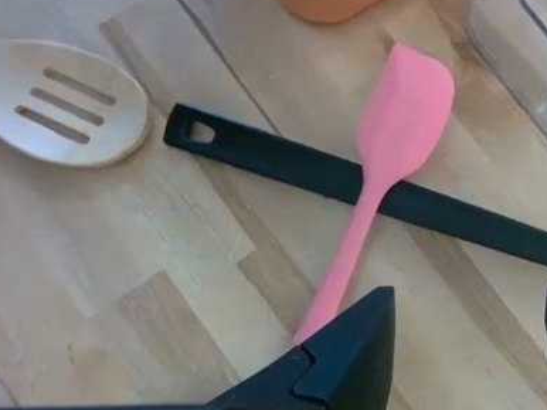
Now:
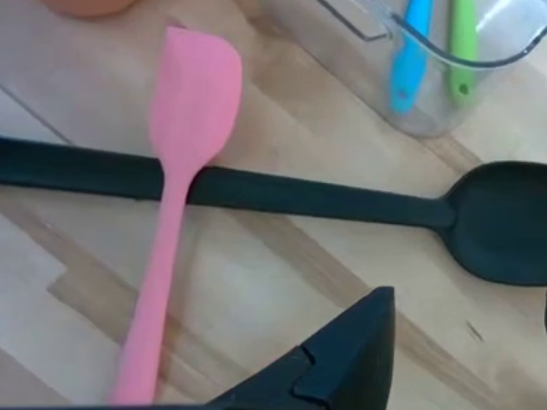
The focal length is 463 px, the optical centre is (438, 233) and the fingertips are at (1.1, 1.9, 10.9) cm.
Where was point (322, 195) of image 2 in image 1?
[499, 227]
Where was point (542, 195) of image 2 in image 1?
out of view
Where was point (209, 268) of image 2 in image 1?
[378, 276]
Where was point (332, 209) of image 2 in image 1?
[505, 243]
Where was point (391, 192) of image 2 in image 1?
out of view
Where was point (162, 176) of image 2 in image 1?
[361, 182]
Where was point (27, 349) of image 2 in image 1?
[212, 315]
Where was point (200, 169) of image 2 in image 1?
[396, 182]
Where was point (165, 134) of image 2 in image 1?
[373, 144]
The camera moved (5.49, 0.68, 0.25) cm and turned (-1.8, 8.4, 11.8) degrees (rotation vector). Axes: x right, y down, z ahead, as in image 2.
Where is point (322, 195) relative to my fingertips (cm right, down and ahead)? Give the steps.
In image 1: (499, 227)
Lens distortion: small
Without the rotation = (499, 227) rotated by (1.8, -8.4, -11.8) degrees = (427, 207)
Disparity in x = 427 - 322 = 105 px
Pixels from centre = 427 - 438 = -11 px
Depth = (focal length * move right - pixels from centre * move ahead) / disparity = (463 * 5.49 - (-11) * 0.25) / 105 = (2541.87 - (-2.75)) / 105 = 2544.62 / 105 = 24.2 cm
Right of the camera = (x - centre x) * depth / focal length = (322 - 438) * 24.2 / 463 = -6.1 cm
Down from the camera = (y - centre y) * depth / focal length = (195 - 233) * 24.2 / 463 = -2.0 cm
From the fingertips = (right, down, depth) - fingertips = (-6.1, -2.0, 24.2) - (1.1, 1.9, 10.9) = (-7.2, -3.9, 13.3) cm
Between the fingers? no
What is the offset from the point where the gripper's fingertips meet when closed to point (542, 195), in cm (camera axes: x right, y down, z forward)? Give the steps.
In image 1: out of view, so can't triangulate
Depth by eye: about 26.3 cm
Right of the camera = (x - centre x) * depth / focal length = (542 - 438) * 26.3 / 463 = 5.9 cm
Down from the camera = (y - centre y) * depth / focal length = (195 - 233) * 26.3 / 463 = -2.2 cm
From the fingertips = (right, down, depth) - fingertips = (5.9, -2.2, 26.3) - (1.1, 1.9, 10.9) = (4.8, -4.1, 15.4) cm
Between the fingers? no
